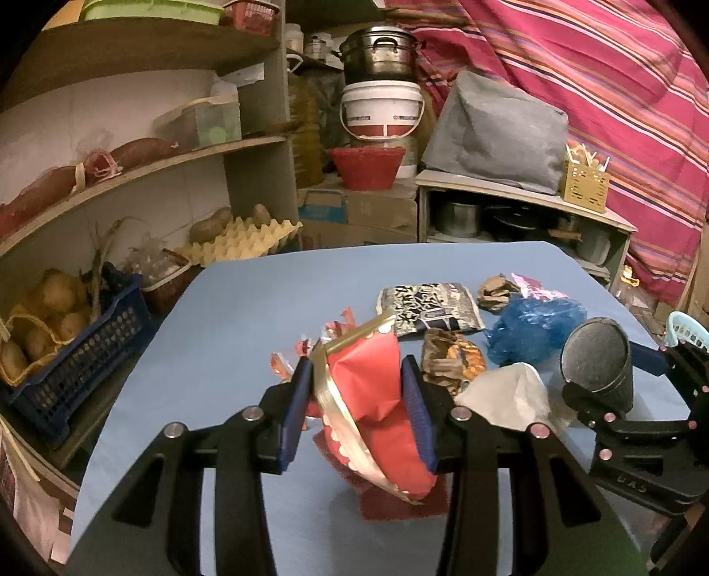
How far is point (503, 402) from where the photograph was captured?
0.166 metres

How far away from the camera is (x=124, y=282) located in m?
0.364

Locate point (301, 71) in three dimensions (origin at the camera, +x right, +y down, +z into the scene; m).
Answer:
(-0.204, -0.842, 0.782)

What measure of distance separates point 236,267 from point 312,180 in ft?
1.762

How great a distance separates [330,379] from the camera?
10.4cm

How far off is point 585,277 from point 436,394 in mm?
485

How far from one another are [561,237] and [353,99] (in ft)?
2.843

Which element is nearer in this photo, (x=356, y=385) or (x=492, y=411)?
(x=356, y=385)

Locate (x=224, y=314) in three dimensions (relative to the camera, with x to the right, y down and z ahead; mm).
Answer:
(-178, 32, 340)

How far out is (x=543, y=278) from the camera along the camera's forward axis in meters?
0.374

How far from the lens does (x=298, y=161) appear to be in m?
0.792

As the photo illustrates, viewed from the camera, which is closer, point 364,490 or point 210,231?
point 364,490

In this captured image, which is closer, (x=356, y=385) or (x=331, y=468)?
(x=356, y=385)

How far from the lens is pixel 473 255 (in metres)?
0.438

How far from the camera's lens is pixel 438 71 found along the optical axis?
0.825 metres

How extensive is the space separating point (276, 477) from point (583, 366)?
0.766 ft

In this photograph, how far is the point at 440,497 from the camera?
13.3cm

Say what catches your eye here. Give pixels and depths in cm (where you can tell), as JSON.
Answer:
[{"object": "egg tray", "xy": [244, 244], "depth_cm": 66.4}, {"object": "white bucket", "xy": [381, 111], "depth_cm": 78.6}, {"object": "blue crate", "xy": [67, 355]}, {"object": "blue table", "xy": [222, 337], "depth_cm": 30.1}]
